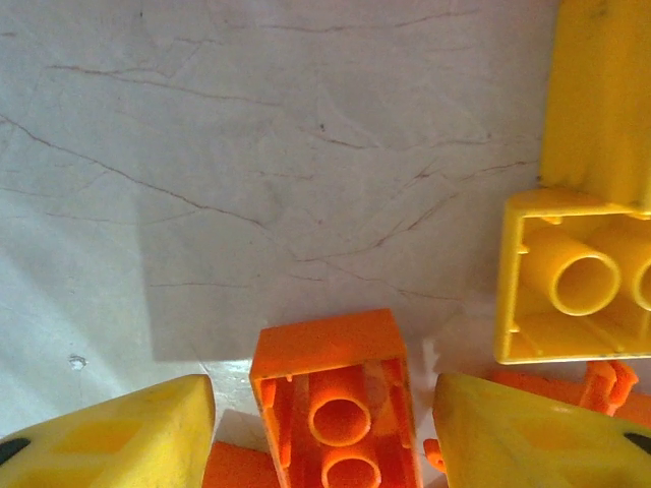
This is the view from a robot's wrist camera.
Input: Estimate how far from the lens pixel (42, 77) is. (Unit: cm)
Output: 8.4 cm.
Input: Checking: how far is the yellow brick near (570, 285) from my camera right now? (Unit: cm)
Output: 7.9 cm.
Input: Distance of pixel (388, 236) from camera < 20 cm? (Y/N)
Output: Y.
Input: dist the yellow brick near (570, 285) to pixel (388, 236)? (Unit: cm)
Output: 3.9 cm.
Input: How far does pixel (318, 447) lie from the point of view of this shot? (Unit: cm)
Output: 10.0 cm.
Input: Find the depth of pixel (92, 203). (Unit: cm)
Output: 9.2 cm.
